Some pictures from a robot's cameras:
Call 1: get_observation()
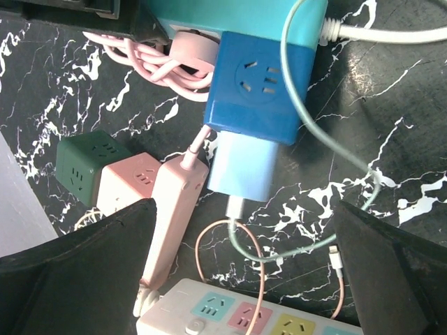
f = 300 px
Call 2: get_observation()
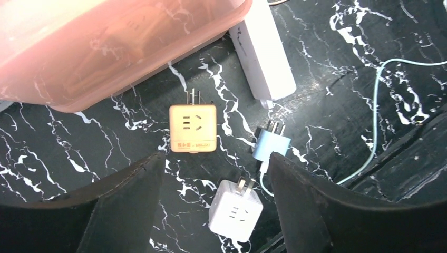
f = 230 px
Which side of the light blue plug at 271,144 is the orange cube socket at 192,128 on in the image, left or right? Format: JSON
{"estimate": "left"}
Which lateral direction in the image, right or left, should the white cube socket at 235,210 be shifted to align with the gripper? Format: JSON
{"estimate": "left"}
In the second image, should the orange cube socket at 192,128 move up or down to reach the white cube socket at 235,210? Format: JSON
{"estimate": "down"}
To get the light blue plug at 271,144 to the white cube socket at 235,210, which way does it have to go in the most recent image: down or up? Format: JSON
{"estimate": "down"}
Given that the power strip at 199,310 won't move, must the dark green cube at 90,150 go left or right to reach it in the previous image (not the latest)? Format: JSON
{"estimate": "right"}
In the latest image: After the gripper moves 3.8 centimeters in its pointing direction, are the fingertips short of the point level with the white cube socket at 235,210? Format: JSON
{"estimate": false}
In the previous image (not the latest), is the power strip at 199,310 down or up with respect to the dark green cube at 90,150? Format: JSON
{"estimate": "down"}
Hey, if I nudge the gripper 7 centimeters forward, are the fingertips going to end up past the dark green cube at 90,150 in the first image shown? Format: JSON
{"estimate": false}
